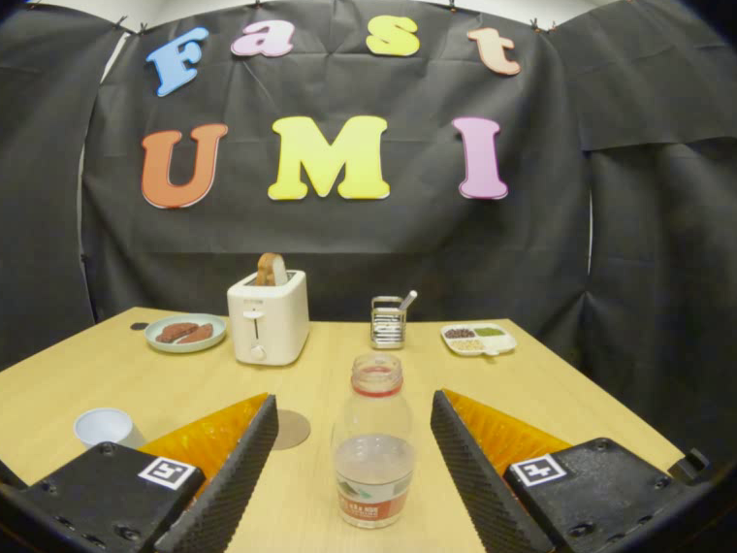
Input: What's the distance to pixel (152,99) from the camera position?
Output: 813 millimetres
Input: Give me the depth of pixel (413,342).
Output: 692 millimetres
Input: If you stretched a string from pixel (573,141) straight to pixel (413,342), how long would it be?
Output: 983 millimetres
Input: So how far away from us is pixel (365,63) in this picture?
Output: 841 millimetres
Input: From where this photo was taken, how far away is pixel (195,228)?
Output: 879 millimetres
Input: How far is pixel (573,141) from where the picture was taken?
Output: 870 millimetres
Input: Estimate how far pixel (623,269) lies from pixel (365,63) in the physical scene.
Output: 1155 millimetres
